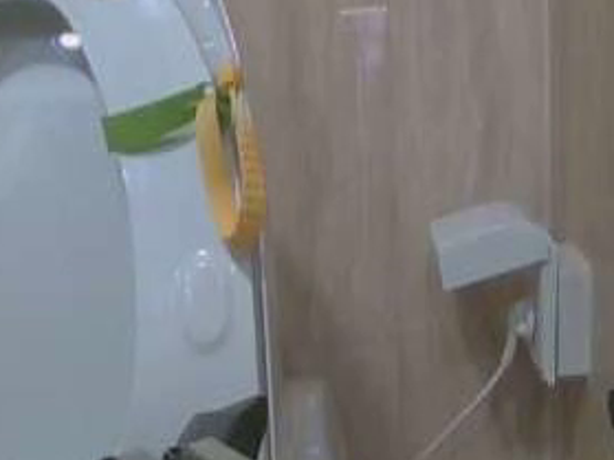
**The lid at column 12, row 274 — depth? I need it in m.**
0.569

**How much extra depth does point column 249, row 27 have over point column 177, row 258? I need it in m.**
0.296

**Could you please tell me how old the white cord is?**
I can't tell from the photo.

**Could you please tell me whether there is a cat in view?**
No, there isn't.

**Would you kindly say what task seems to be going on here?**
No particular task is clear, though the camera is viewing a glossy white surface beside a wood-look panel with a cord plugged in.

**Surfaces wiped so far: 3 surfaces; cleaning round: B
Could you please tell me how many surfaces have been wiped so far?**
So far, 3 surfaces have been wiped.

